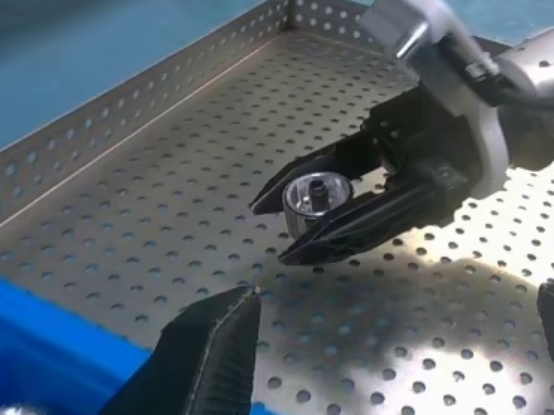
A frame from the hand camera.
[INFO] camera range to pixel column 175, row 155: 39 cm
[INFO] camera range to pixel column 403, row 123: 29 cm
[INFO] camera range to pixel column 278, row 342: 28 cm
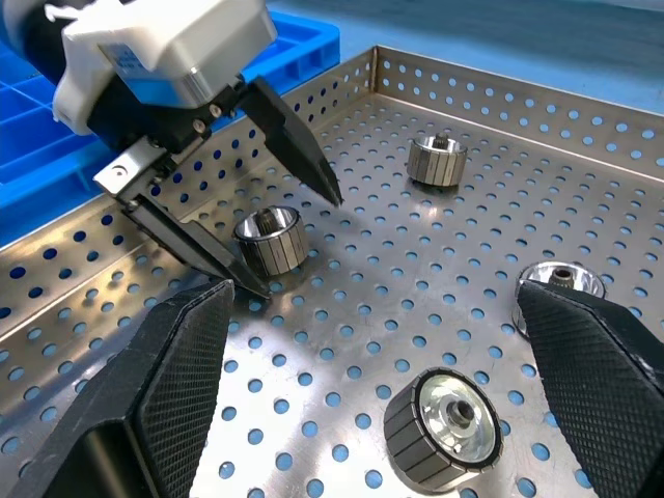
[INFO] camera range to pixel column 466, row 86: 31 cm
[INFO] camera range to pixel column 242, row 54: 12 cm
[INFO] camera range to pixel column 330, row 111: 33 cm
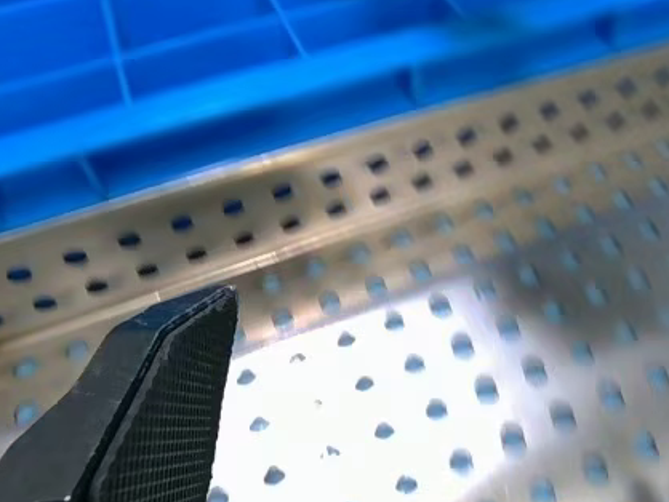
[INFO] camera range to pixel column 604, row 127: 22 cm
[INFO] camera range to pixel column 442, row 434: 16 cm
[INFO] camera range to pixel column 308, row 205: 19 cm
